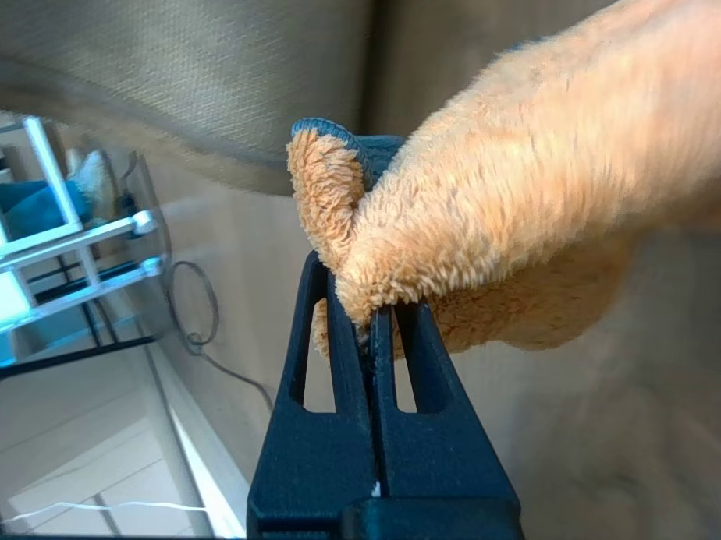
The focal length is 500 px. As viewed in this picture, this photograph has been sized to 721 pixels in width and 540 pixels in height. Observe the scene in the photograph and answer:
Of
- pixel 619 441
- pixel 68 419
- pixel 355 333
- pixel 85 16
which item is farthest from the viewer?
pixel 68 419

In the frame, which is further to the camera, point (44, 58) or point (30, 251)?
point (30, 251)

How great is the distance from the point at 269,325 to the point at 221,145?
0.481 m

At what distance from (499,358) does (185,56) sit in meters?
0.267

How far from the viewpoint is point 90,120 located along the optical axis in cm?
26.2

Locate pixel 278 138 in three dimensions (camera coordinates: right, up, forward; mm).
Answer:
(-48, 75, 287)

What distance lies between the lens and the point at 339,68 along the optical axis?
27.2cm

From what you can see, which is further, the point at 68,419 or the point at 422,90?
the point at 68,419

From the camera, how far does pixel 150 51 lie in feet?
0.802

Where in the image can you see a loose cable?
(196, 312)

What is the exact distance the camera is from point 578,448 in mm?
321

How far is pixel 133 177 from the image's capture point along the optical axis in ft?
3.963

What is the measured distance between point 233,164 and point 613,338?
22.7 cm

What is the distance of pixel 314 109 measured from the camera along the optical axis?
0.282 metres

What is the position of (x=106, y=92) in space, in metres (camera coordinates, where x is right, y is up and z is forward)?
(-0.134, 0.094, 0.253)

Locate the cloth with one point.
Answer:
(516, 185)

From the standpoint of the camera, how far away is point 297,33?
25.0 centimetres

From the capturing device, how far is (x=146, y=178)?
3.531 ft
